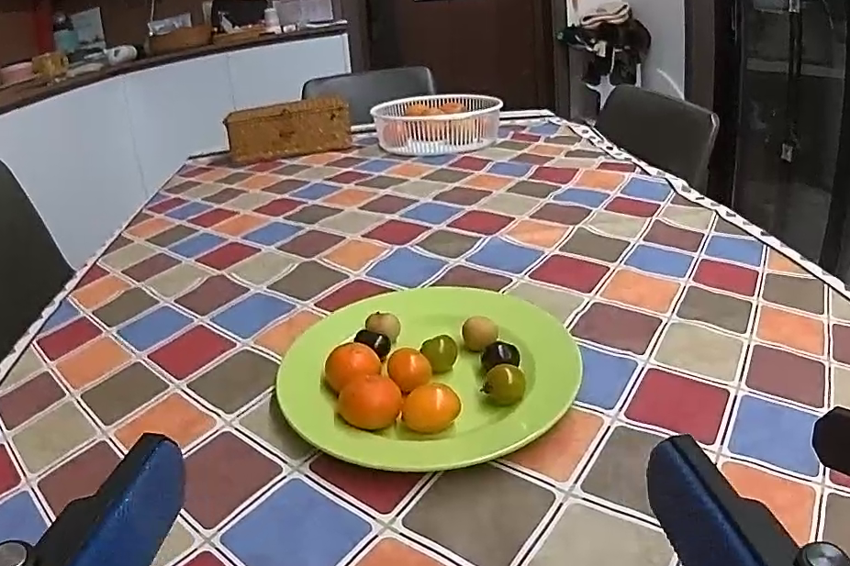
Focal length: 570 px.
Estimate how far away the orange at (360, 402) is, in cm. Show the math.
Physical size ~ 4.2 cm
Opposite edges: (338, 402), (402, 402)
Apparent size = 402 - 338 = 64 px
Distance from the camera = focal length * physical size / apparent size = 570 * 4.2 / 64 = 37.4 cm
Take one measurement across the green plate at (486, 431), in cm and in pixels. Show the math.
Physical size ~ 21.7 cm
Opposite edges: (277, 379), (580, 379)
Apparent size = 580 - 277 = 303 px
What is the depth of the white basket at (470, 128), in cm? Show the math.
Physical size ~ 23.5 cm
Opposite edges: (377, 129), (498, 120)
Apparent size = sqrt((498 - 377)**2 + (129 - 120)**2) = 121 px
Distance from the camera = focal length * physical size / apparent size = 570 * 23.5 / 121 = 110.7 cm
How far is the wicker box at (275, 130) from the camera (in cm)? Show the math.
Physical size ~ 25.3 cm
Opposite edges: (227, 138), (349, 120)
Apparent size = sqrt((349 - 227)**2 + (138 - 120)**2) = 123 px
Distance from the camera = focal length * physical size / apparent size = 570 * 25.3 / 123 = 117.2 cm
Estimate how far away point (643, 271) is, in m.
0.553
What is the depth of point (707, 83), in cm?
184.5
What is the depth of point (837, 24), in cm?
118.0
